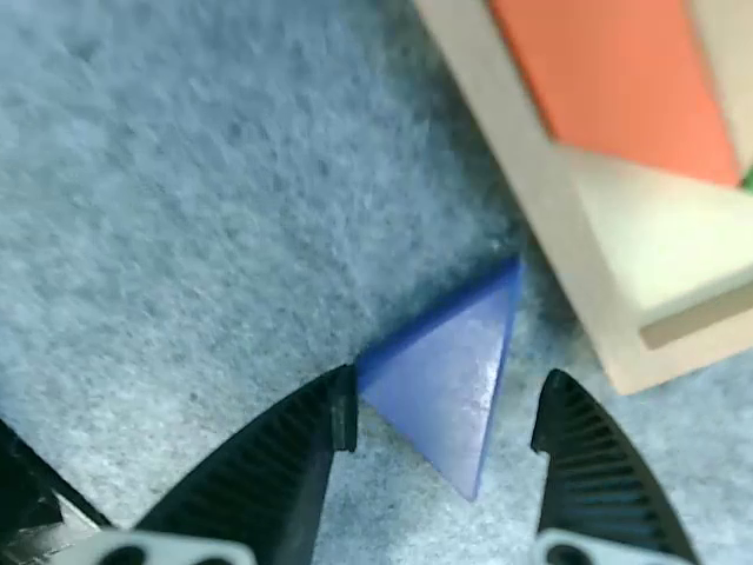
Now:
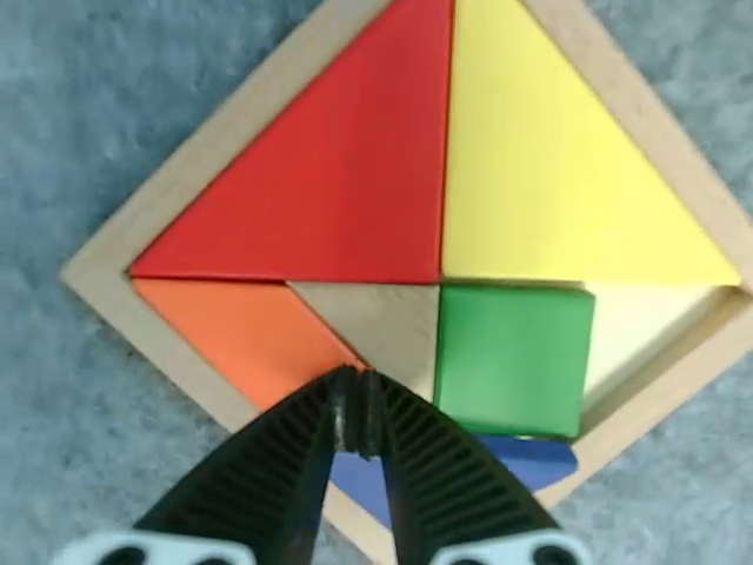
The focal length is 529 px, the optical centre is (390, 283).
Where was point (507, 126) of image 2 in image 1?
out of view
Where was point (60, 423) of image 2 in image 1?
[237, 69]
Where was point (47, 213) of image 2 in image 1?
out of view
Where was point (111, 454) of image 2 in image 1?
[295, 132]
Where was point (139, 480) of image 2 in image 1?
[322, 176]
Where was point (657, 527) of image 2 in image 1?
out of view
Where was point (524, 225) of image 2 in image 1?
out of view
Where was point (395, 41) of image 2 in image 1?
out of view
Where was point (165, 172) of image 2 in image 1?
out of view
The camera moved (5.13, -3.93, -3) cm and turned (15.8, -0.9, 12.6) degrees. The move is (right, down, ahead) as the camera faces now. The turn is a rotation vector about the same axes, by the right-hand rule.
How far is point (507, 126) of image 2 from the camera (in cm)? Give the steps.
Match in image 1: out of view, so can't triangulate
Estimated depth ≈ 11.1 cm
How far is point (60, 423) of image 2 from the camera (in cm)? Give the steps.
Match in image 1: (237, 69)
Lens distortion: small
Corrected for the turn = (237, 69) rotated by (-15.8, 0.9, -12.6) degrees = (230, 259)
Disparity in x = 230 − 60 = 170 px
Pixels from centre = 230 − 390 = -160 px
Depth = (focal length × move right − pixels from centre × move ahead) / disparity = (529 × 5.13 − (-160) × (-3)) / 170 = (2713.77 − 480) / 170 = 2233.77 / 170 = 13.1 cm
